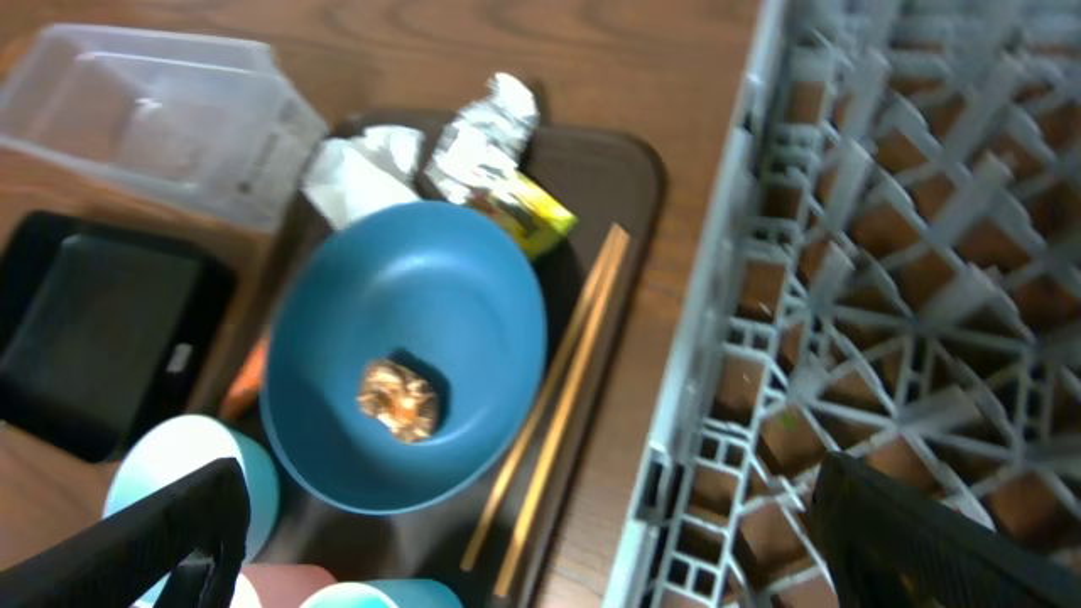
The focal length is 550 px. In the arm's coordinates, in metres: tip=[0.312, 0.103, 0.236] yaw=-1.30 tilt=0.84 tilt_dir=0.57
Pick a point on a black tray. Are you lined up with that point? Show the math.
Black tray: pixel (592, 166)
Going straight down, the gripper lands at: (651, 507)
Error right in the image ~ -0.037 m
Error up in the image ~ 0.232 m
Image right, in the arm's axes = (cos(yaw), sin(yaw)) = (cos(-1.30), sin(-1.30)) = (0.267, -0.964)
Image up, in the arm's axes = (-sin(yaw), cos(yaw)) = (0.964, 0.267)
Move = error right * image right + error up * image up = -0.037 * (0.267, -0.964) + 0.232 * (0.964, 0.267) = (0.214, 0.098) m
Goal = tip + move = (0.312, 0.103) + (0.214, 0.098) = (0.526, 0.201) m
Length of the move = sqrt(0.214**2 + 0.098**2) = 0.235 m
Lined up (within 0.02 m)? 0.235 >= 0.02, so no
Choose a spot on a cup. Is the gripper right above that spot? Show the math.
Cup: pixel (190, 439)
Going straight down, the gripper lands at: (651, 507)
Error right in the image ~ -0.334 m
Error up in the image ~ 0.044 m
Image right, in the arm's axes = (cos(yaw), sin(yaw)) = (cos(-1.30), sin(-1.30)) = (0.267, -0.964)
Image up, in the arm's axes = (-sin(yaw), cos(yaw)) = (0.964, 0.267)
Move = error right * image right + error up * image up = -0.334 * (0.267, -0.964) + 0.044 * (0.964, 0.267) = (-0.047, 0.334) m
Goal = tip + move = (0.312, 0.103) + (-0.047, 0.334) = (0.265, 0.437) m
Length of the move = sqrt((-0.047)**2 + 0.334**2) = 0.337 m
Lined up (within 0.02 m)? 0.337 >= 0.02, so no
